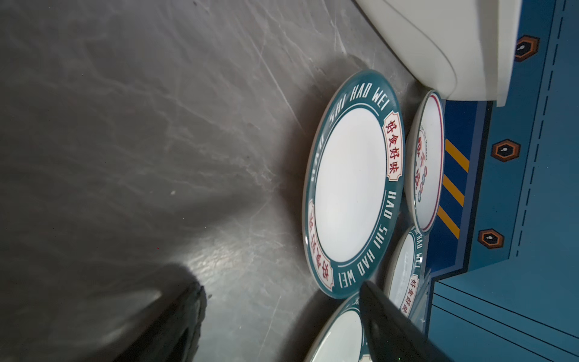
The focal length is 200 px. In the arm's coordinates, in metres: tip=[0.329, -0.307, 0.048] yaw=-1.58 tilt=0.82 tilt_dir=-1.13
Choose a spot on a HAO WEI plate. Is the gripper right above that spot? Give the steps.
HAO WEI plate: pixel (354, 175)
Spot straight below the gripper: (241, 266)
Error right in the image: about 0.122 m
Error up in the image: about 0.039 m
Image right, in the arm's axes = (cos(yaw), sin(yaw)) = (cos(-1.58), sin(-1.58)) = (-0.009, -1.000)
Image up, in the arm's axes = (-sin(yaw), cos(yaw)) = (1.000, -0.009)
Move = error right * image right + error up * image up = 0.122 * (-0.009, -1.000) + 0.039 * (1.000, -0.009) = (0.038, -0.122) m
Target = tip + move = (0.329, -0.307) + (0.038, -0.122) = (0.367, -0.429) m
Distance to move = sqrt(0.038^2 + (-0.122)^2) = 0.128 m
Lined up (within 0.02 m)? 0.128 >= 0.02, so no
